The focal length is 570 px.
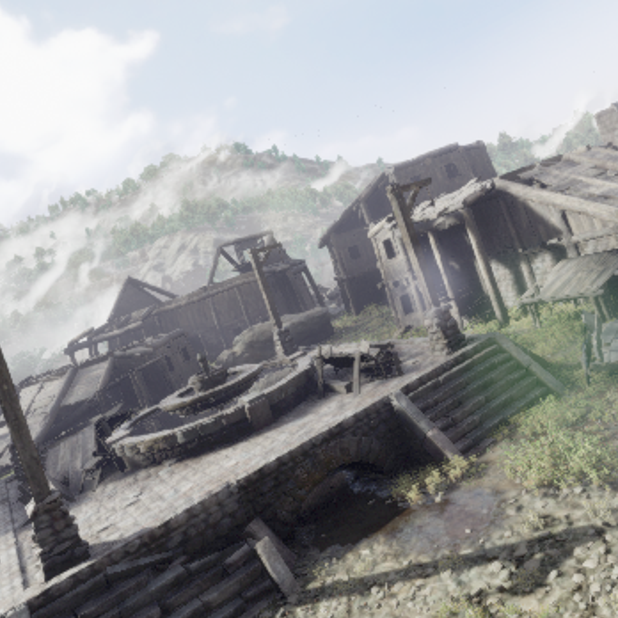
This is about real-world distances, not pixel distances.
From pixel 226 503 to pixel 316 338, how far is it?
24.4 metres

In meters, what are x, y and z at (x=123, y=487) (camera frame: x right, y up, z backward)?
(-4.36, -4.15, -14.42)

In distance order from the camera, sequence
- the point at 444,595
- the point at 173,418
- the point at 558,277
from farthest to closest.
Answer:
the point at 558,277 > the point at 173,418 > the point at 444,595

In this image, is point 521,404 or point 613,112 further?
point 613,112

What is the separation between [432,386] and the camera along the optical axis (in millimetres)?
13839

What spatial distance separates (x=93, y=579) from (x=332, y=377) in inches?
352

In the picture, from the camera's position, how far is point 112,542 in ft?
36.6

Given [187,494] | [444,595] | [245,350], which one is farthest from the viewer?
[245,350]

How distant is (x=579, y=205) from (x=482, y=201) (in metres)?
4.58

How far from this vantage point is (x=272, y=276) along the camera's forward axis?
4554 cm

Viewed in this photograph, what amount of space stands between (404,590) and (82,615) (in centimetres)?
504

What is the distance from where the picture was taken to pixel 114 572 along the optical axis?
33.7 feet

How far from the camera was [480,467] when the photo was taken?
11.8 metres

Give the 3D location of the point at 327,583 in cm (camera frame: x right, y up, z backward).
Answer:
(35, -450, -1005)

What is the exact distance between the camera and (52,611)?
984cm

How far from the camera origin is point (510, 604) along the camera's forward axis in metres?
7.91

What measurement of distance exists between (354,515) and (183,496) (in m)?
3.46

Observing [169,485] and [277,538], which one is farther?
[169,485]

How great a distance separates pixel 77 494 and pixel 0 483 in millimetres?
5938

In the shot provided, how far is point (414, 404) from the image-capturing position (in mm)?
13559

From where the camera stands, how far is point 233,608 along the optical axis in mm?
10053

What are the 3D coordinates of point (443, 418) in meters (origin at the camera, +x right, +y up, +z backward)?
(3.13, -2.46, -13.31)
